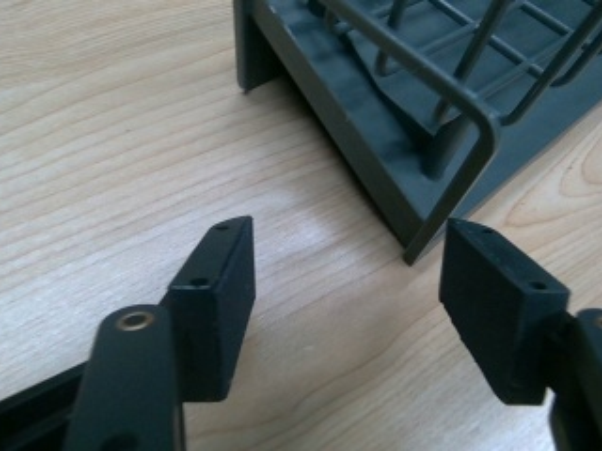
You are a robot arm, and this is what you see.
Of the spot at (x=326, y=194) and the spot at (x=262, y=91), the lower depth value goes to the spot at (x=326, y=194).
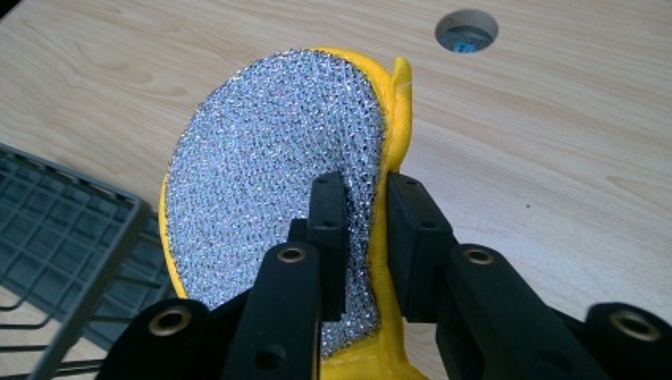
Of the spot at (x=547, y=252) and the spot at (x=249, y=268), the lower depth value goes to the spot at (x=249, y=268).
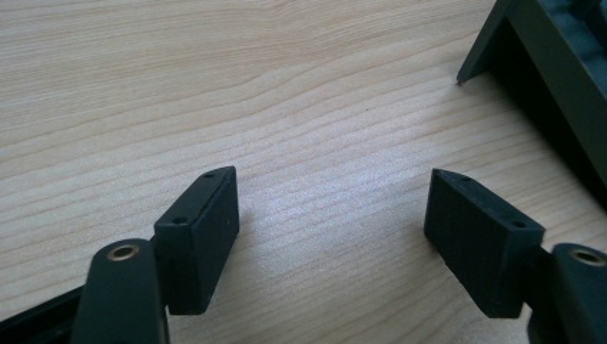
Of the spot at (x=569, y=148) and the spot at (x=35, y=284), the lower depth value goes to the spot at (x=35, y=284).
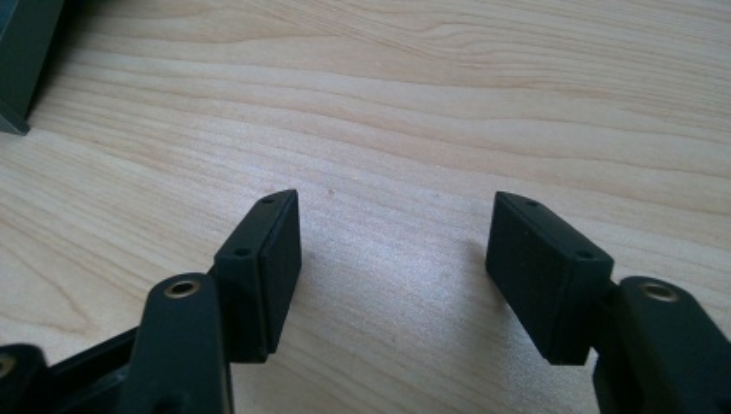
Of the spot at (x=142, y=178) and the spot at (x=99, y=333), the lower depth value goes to the spot at (x=99, y=333).
